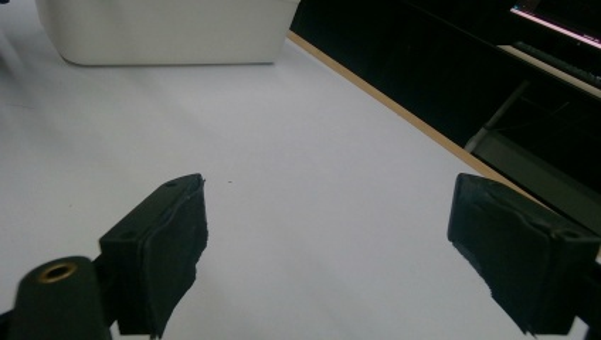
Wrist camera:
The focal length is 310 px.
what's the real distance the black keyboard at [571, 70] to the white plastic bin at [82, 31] 154.6 centimeters
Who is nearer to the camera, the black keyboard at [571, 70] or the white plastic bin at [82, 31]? The white plastic bin
